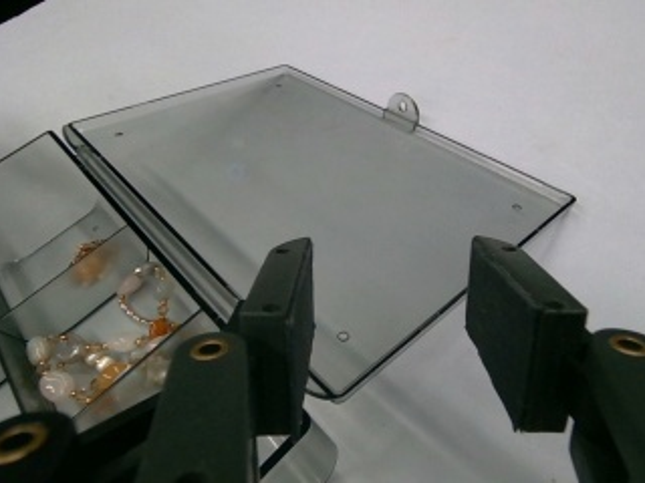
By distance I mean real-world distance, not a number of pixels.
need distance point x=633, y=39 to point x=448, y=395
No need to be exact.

21cm

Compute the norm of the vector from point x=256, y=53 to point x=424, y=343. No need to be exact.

23cm

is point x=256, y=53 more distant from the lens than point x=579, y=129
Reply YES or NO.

YES

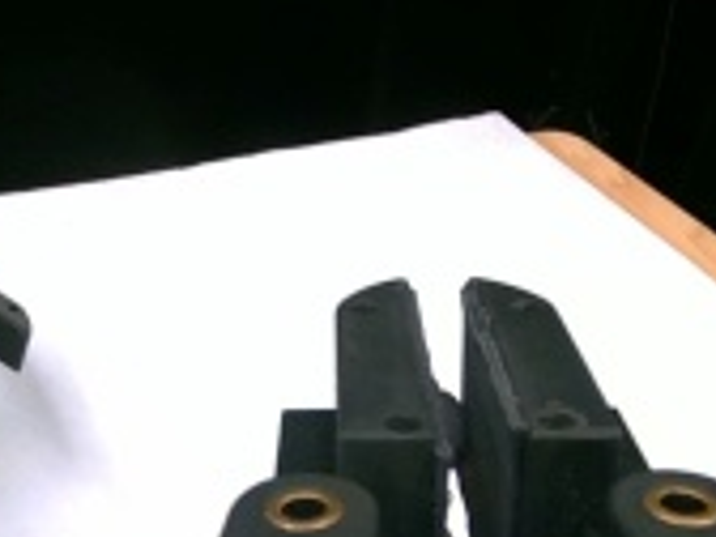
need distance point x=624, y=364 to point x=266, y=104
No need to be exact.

100cm

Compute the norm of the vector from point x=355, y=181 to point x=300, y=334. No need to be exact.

15cm

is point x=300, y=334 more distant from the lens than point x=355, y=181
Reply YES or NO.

NO

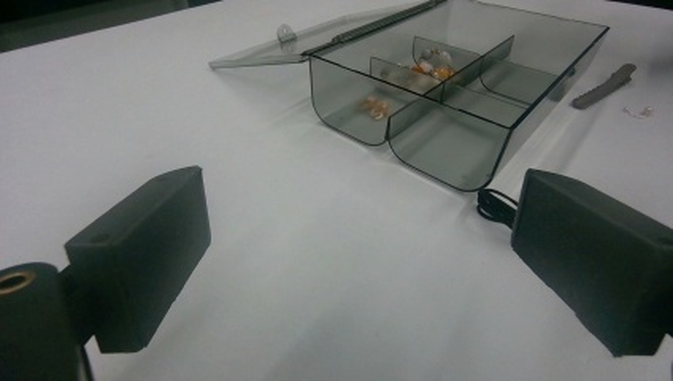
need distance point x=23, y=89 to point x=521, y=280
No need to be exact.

36cm

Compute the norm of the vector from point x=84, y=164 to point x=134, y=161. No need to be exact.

3cm

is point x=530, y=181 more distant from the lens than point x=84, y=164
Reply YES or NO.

NO

